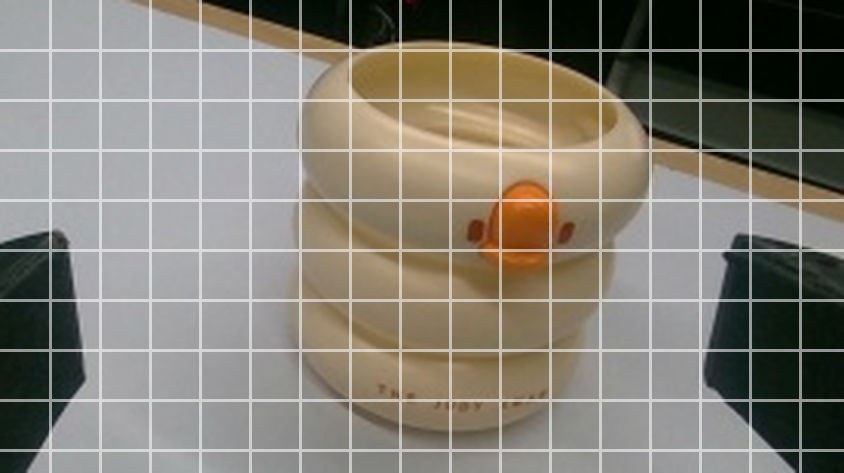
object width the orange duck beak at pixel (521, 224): 21 millimeters.
